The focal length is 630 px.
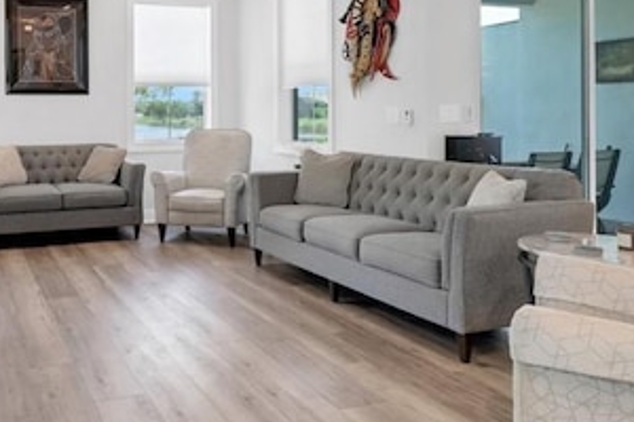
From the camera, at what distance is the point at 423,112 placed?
4.48 meters

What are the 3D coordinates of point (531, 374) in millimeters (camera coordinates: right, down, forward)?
(513, 399, 1816)

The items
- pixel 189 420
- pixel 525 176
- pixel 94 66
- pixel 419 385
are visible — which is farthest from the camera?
pixel 94 66

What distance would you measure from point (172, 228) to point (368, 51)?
2.58 meters

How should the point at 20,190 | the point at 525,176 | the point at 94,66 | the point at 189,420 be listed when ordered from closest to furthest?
the point at 189,420
the point at 525,176
the point at 20,190
the point at 94,66

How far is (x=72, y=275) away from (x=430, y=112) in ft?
8.86

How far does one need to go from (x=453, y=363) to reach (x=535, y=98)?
2696mm

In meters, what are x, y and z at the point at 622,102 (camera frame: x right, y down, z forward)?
(2.32, -0.90, 5.52)

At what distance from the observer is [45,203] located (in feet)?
16.4

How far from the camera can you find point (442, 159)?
4.59 metres

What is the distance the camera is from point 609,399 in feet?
5.77

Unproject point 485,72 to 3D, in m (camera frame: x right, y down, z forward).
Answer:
(1.15, -1.01, 4.77)

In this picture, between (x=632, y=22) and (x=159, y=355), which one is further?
(x=632, y=22)

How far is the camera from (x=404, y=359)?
3.15m

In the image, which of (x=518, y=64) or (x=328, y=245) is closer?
(x=328, y=245)

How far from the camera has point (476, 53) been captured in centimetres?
461

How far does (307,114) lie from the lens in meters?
5.95

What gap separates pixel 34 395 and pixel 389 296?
6.05ft

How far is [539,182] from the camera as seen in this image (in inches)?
140

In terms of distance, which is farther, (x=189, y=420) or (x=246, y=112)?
(x=246, y=112)

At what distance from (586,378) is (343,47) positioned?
12.6 ft

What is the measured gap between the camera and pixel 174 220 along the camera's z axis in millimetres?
5422

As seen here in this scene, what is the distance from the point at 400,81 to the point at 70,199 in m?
2.85
